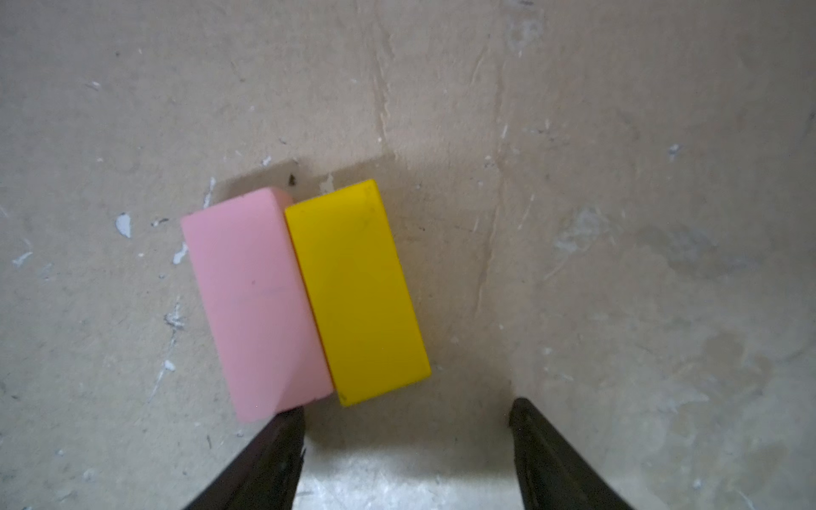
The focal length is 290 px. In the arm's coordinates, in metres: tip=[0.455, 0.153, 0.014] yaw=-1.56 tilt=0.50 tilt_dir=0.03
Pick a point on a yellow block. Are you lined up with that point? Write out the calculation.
Yellow block: pixel (338, 224)
Going straight down, the gripper lands at: (404, 410)
Error right in the picture ~ -0.019 m
Error up in the picture ~ 0.058 m
Picture right, in the arm's axes = (cos(yaw), sin(yaw)) = (cos(-1.56), sin(-1.56)) = (0.011, -1.000)
Picture up, in the arm's axes = (-sin(yaw), cos(yaw)) = (1.000, 0.011)
Move = error right * picture right + error up * picture up = -0.019 * (0.011, -1.000) + 0.058 * (1.000, 0.011) = (0.058, 0.020) m
Target = tip + move = (0.455, 0.153) + (0.058, 0.020) = (0.513, 0.173) m
Distance to move = sqrt(0.058**2 + 0.020**2) = 0.061 m
Lined up (within 0.02 m)? 0.061 >= 0.02, so no
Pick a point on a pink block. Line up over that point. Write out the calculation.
Pink block: pixel (236, 234)
Going straight down, the gripper lands at: (404, 410)
Error right in the picture ~ -0.049 m
Error up in the picture ~ 0.055 m
Picture right, in the arm's axes = (cos(yaw), sin(yaw)) = (cos(-1.56), sin(-1.56)) = (0.011, -1.000)
Picture up, in the arm's axes = (-sin(yaw), cos(yaw)) = (1.000, 0.011)
Move = error right * picture right + error up * picture up = -0.049 * (0.011, -1.000) + 0.055 * (1.000, 0.011) = (0.054, 0.050) m
Target = tip + move = (0.455, 0.153) + (0.054, 0.050) = (0.509, 0.203) m
Distance to move = sqrt(0.054**2 + 0.050**2) = 0.074 m
Lined up before the move (within 0.02 m)? 0.074 >= 0.02, so no
